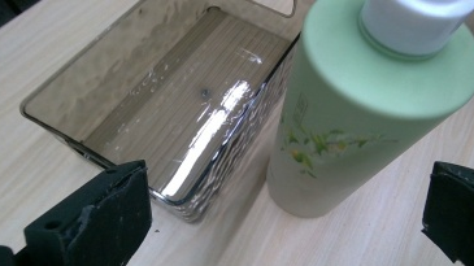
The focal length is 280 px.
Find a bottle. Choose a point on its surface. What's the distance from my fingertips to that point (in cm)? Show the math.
Where the fingertips would meet: pixel (285, 174), depth ≈ 11.4 cm
Bottle: pixel (387, 68), depth ≈ 10.9 cm
Forward = object depth - fingertip depth = 10.9 - 11.4 = -0.5 cm
Right of the fingertips ≈ 3.9 cm
Down from the fingertips ≈ -4.2 cm
Total distance = √(forward² + right² + down²) = √((-0.5)² + 3.9² + (-4.2)²) = 5.8 cm
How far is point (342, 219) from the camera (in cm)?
27.2
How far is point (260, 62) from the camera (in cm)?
34.7
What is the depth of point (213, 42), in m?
0.356
